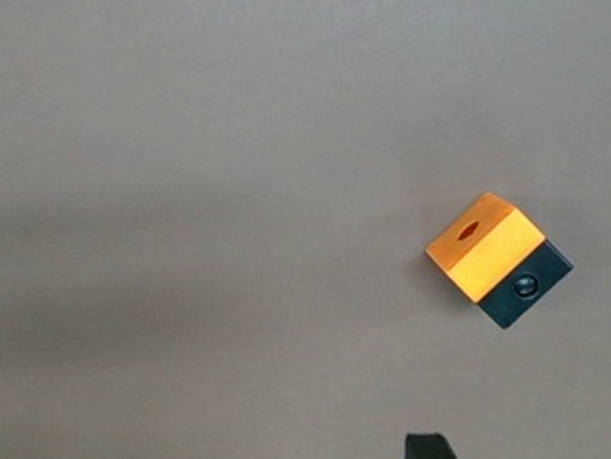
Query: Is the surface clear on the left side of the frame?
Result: Yes, just faint shadows there.
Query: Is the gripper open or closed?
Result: Can't tell, since only one small dark tip shows at the bottom edge.
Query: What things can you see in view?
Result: An orange and black block on a plain grey surface, plus a small dark tip at the bottom edge that's probably part of the gripper.
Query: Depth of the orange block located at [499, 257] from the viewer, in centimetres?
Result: 58.5
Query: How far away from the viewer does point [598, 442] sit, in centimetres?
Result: 70.8
